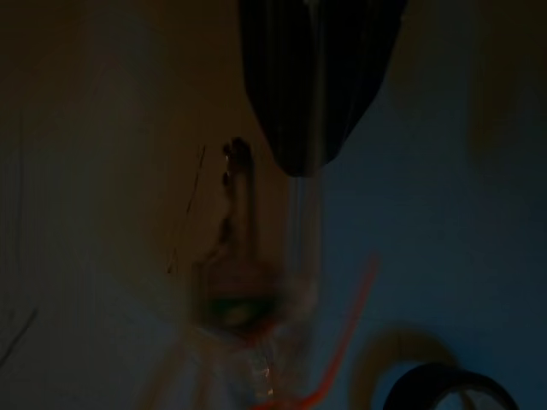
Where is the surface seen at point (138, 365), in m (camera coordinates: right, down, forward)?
(-0.041, 0.046, 0.099)

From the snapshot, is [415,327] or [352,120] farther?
[415,327]

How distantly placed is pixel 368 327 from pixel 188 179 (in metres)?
0.071

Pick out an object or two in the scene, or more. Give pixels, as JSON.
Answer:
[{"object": "key", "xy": [244, 214]}]

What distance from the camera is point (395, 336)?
0.104m

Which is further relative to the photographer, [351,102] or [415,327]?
[415,327]

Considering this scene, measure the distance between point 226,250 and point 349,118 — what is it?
0.051m

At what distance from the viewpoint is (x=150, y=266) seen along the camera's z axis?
0.100 metres

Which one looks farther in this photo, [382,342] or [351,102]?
[382,342]

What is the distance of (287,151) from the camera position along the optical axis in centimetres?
8.1

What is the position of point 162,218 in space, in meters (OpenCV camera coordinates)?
(-0.033, 0.002, 0.100)

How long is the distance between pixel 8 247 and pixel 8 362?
0.035 metres

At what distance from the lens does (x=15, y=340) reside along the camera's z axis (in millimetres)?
101

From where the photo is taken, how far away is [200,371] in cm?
10.0

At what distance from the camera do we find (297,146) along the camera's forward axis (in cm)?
8.0

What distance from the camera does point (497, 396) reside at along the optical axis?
93 millimetres

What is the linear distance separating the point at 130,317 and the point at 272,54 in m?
0.082

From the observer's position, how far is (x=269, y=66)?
7.1 centimetres
